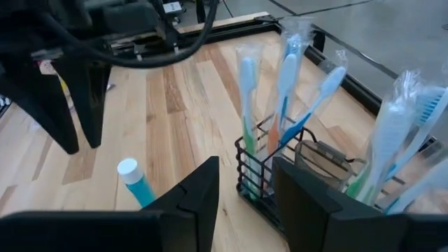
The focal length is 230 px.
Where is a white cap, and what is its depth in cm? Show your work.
Position in the image: (131, 173)
Edges: (123, 160), (136, 182)
Apparent size = sqrt((136 - 123)^2 + (182 - 160)^2) = 26 px
True size: about 2.9 cm
Depth = focal length * true size / apparent size = 230 * 2.9 / 26 = 25.7 cm
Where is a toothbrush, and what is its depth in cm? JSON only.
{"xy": [432, 99], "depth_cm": 14.8}
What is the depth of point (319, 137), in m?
0.374
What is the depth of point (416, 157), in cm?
32.5
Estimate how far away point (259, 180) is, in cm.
25.5
